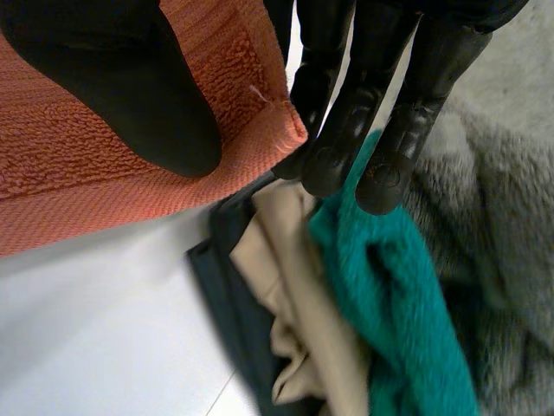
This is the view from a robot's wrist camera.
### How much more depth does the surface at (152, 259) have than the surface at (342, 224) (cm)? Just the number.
3.5

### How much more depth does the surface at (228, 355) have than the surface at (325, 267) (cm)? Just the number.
4.2

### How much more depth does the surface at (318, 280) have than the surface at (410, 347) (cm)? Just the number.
4.5

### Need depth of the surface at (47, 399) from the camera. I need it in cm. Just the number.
14.2

